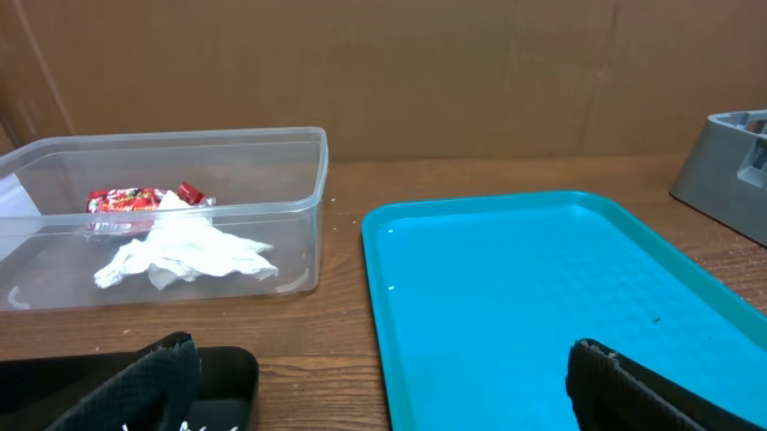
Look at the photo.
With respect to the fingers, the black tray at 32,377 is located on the left.
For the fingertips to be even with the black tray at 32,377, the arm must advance 10 cm.
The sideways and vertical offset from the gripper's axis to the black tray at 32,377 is 22 cm to the left and 13 cm down.
